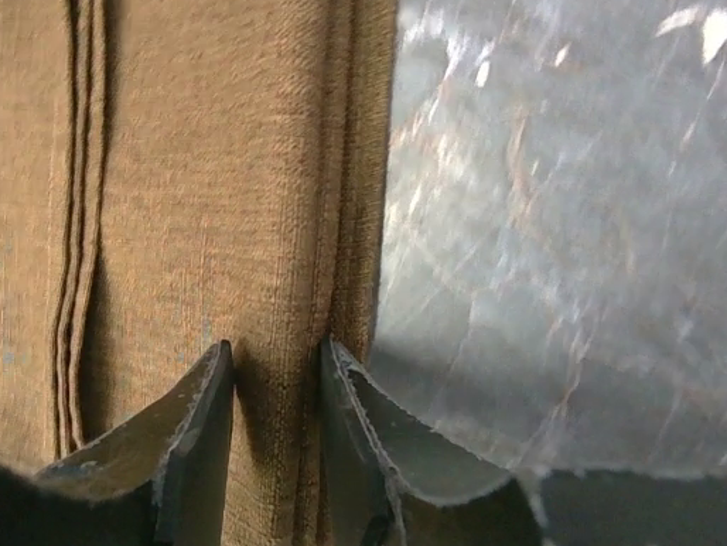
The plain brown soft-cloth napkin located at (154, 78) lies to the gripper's left.
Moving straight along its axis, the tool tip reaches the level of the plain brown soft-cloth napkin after 68 mm.
